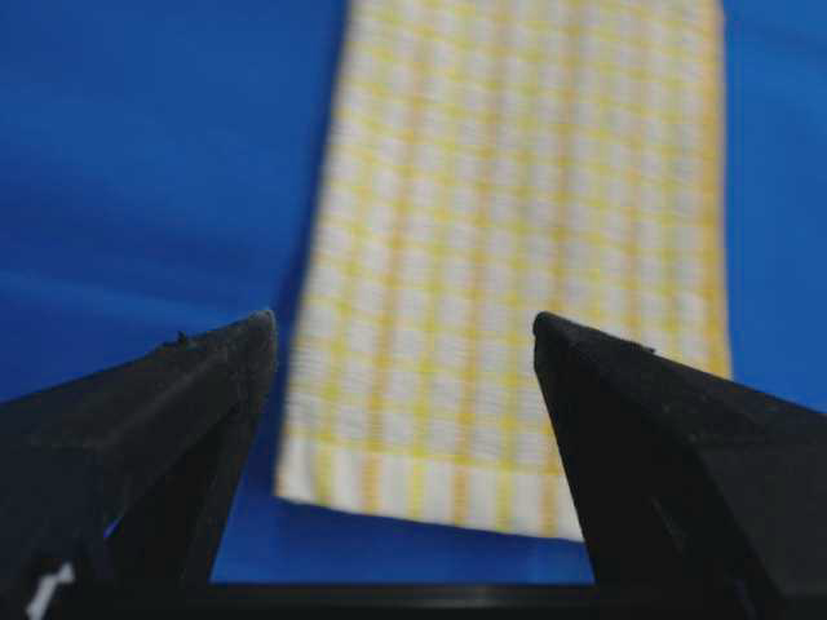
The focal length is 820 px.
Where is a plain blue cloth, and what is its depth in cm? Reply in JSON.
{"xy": [162, 123], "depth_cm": 26.3}
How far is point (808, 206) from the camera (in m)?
0.296
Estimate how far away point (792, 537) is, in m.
0.089
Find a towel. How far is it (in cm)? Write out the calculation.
Pixel: (523, 160)
Edges: (315, 227), (721, 281)
Apparent span = √((721 − 315)² + (281 − 227)²) = 410 px
Real span ≈ 13.8 cm
Distance from the camera = focal length × real span / apparent span = 820 × 13.8 / 410 = 27.6 cm
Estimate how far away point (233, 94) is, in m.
0.270
